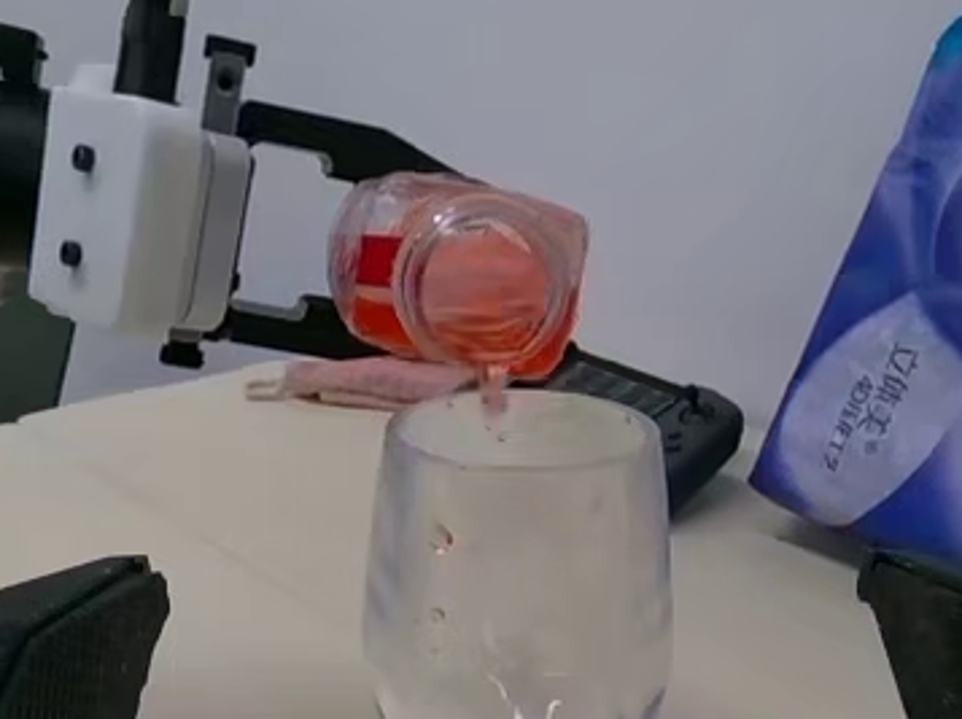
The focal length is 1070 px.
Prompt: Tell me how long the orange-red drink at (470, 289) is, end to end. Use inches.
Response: 2.4

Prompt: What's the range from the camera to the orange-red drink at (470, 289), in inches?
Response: 9.2

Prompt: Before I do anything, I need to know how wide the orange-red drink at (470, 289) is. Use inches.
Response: 1.6

